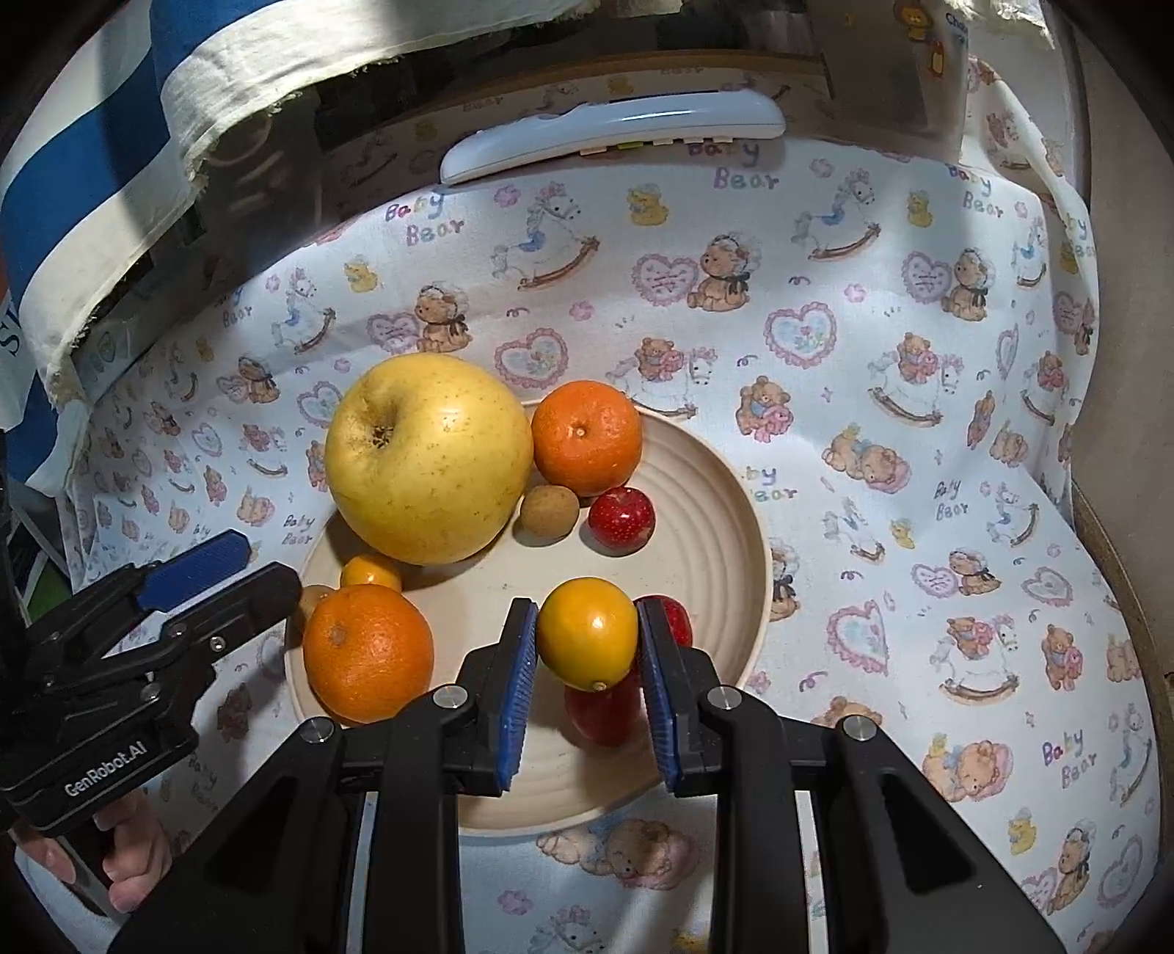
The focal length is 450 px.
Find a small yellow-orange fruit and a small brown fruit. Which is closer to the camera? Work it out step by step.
Small yellow-orange fruit: pixel (588, 635), depth ~ 10.5 cm
Small brown fruit: pixel (549, 515), depth ~ 18.1 cm
Depths: 10.5 < 18.1
Closer: small yellow-orange fruit
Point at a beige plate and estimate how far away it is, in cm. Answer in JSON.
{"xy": [706, 515], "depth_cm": 17.8}
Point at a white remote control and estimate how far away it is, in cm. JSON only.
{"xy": [607, 133], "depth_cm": 12.6}
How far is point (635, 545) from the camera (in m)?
0.17
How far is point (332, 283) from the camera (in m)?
0.17
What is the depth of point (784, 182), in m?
0.14
